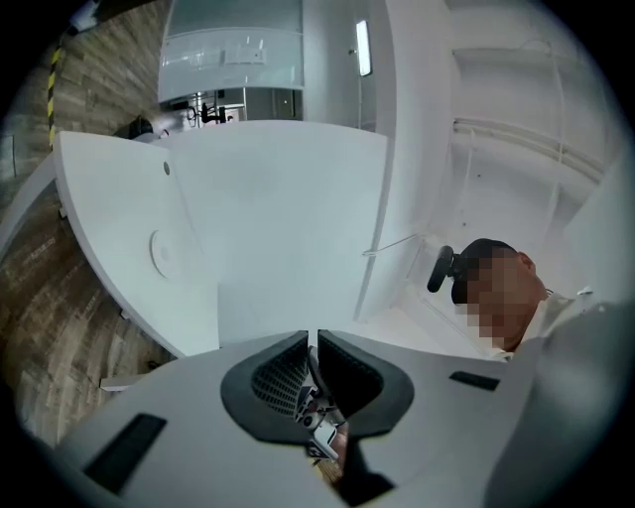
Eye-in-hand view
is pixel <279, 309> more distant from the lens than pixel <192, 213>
yes
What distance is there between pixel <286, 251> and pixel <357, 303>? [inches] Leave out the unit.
53.7
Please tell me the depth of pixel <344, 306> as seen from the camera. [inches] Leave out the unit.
71.0
